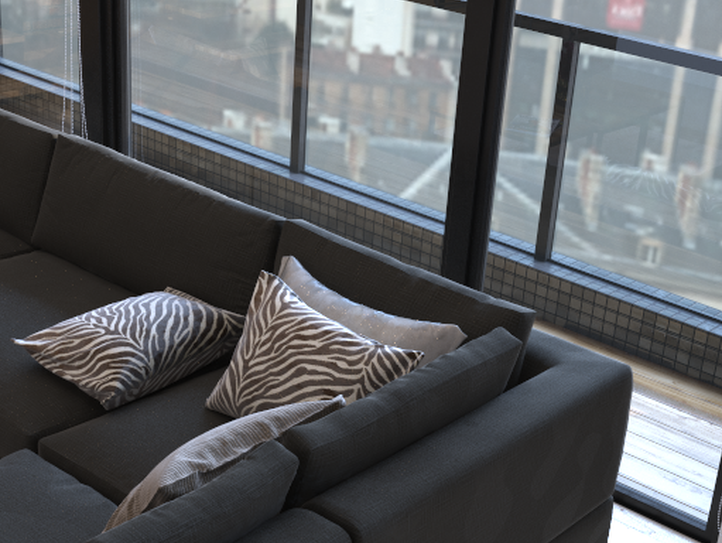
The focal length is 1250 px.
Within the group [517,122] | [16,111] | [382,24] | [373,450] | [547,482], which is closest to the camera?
[373,450]

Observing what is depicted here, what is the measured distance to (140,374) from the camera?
303 centimetres

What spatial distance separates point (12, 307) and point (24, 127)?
771 millimetres

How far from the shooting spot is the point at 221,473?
7.64 feet

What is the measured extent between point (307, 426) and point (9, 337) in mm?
1258

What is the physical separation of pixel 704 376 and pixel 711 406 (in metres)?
0.08

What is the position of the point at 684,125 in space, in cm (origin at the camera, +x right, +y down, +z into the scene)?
(79, -36, 305)

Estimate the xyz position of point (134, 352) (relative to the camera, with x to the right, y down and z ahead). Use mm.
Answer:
(-541, 196, 3042)

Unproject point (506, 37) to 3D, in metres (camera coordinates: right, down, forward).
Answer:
(0.39, -0.62, 3.33)

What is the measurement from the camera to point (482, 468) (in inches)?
98.3

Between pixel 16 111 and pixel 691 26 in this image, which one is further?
pixel 16 111

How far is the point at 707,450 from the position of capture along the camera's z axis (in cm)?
323

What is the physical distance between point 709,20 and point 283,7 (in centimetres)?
142

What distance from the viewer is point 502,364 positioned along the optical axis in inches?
107

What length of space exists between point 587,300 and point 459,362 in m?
0.86

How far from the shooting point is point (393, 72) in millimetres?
3630

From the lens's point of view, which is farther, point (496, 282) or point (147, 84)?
point (147, 84)

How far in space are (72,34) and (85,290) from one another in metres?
1.34

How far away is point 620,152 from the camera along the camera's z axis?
10.5ft

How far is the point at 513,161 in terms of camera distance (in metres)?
3.42

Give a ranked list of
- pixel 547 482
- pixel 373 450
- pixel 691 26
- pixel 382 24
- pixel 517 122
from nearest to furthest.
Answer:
pixel 373 450
pixel 547 482
pixel 691 26
pixel 517 122
pixel 382 24

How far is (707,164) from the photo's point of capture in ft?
9.95

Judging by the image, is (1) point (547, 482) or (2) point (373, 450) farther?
(1) point (547, 482)
